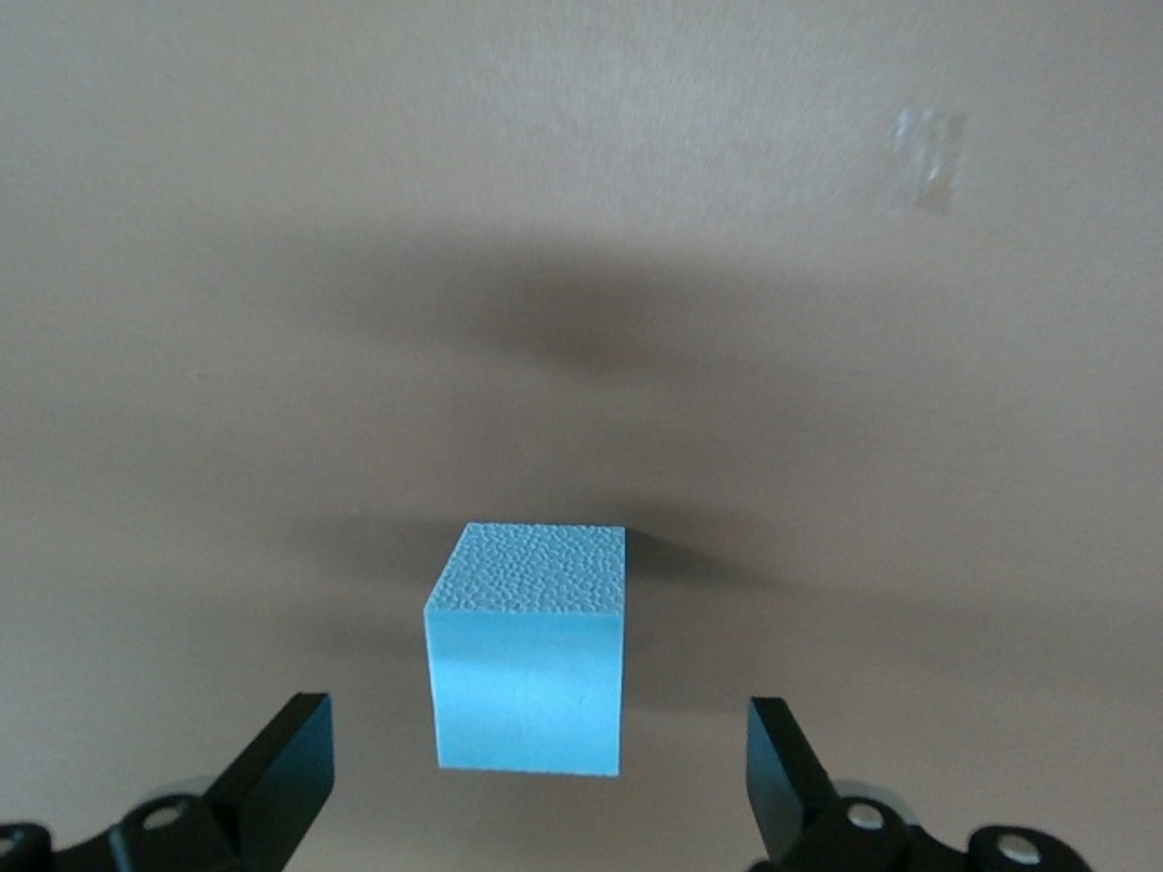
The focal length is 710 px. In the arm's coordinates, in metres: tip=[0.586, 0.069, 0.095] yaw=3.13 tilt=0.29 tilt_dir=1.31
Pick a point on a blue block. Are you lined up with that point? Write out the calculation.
Blue block: pixel (531, 644)
Where the gripper would land: (578, 510)
Offset right in the image ~ -0.010 m
Offset up in the image ~ -0.014 m
Image right, in the arm's axes = (cos(yaw), sin(yaw)) = (cos(3.13), sin(3.13)) = (-1.000, 0.012)
Image up, in the arm's axes = (-sin(yaw), cos(yaw)) = (-0.012, -1.000)
Move = offset right * image right + offset up * image up = -0.010 * (-1.000, 0.012) + (-0.014) * (-0.012, -1.000) = (0.010, 0.014) m
New position = tip + move = (0.586, 0.069) + (0.010, 0.014) = (0.596, 0.083) m
Distance to move = sqrt(0.010**2 + 0.014**2) = 0.017 m
Lined up (within 0.02 m)? 0.017 < 0.02, so yes
